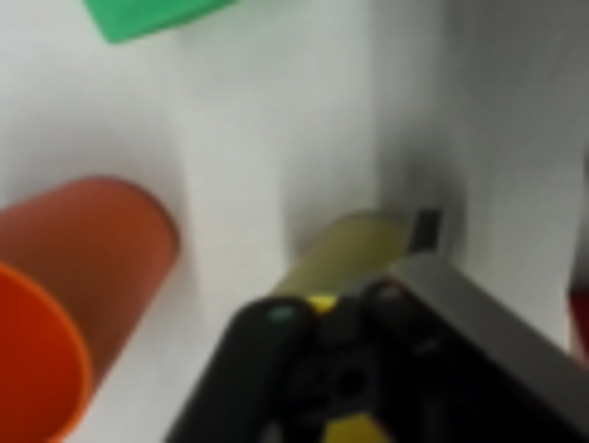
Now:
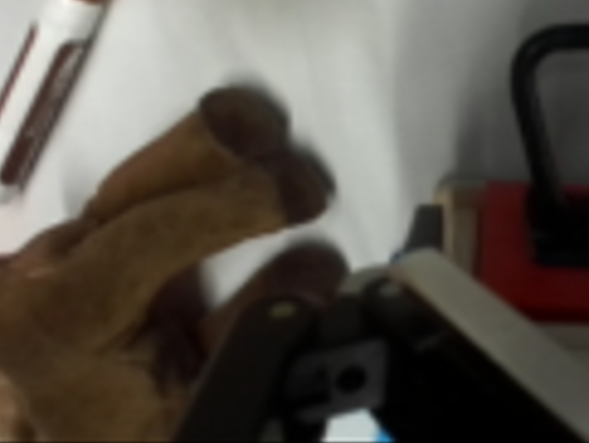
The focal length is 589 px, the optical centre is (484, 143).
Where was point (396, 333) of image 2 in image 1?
on the gripper
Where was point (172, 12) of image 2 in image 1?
hidden
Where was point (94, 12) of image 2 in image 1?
hidden
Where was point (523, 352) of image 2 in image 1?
on the gripper
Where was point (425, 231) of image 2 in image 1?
on the gripper
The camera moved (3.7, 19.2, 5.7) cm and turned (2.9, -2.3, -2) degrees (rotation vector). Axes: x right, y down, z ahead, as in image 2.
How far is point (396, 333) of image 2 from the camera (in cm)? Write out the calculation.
In image 1: it moves with the camera, so can't triangulate
Depth by eye ≈ 9.9 cm
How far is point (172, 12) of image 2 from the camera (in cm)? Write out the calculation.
In image 1: hidden, so can't triangulate
Depth by eye ≈ 22.5 cm
